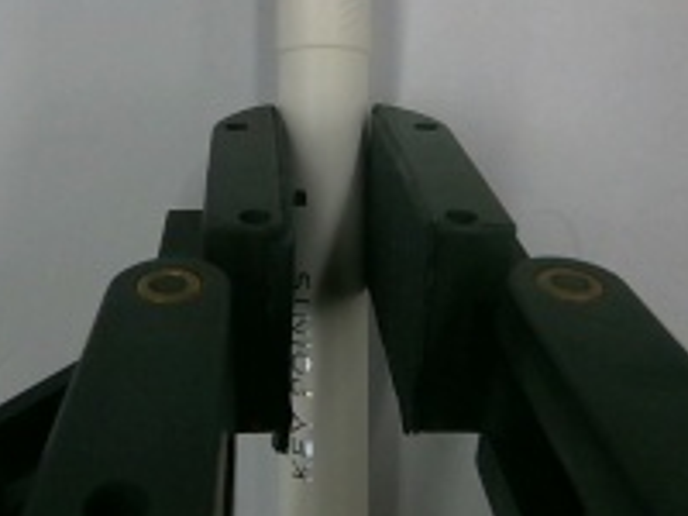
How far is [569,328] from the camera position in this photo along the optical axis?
0.066 m

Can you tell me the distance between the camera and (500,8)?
0.111 metres

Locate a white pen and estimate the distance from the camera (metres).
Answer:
(325, 49), 0.094 metres

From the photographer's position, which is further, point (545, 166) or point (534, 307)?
point (545, 166)

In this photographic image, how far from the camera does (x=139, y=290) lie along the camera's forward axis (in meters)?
0.067

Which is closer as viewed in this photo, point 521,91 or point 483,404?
point 483,404

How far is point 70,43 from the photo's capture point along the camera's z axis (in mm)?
116

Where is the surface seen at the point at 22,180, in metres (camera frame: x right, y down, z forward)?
(-0.054, -0.013, 0.120)

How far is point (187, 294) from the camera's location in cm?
6.8

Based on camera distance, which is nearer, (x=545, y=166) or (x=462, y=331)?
(x=462, y=331)

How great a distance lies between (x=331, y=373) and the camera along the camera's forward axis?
96mm

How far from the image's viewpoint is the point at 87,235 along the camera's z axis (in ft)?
0.395

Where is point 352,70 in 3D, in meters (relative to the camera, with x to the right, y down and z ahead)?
(0.001, -0.024, 0.095)

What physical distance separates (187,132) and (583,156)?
6.0cm

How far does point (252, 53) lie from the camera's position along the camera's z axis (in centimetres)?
11.4

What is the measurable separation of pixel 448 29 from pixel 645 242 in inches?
1.68
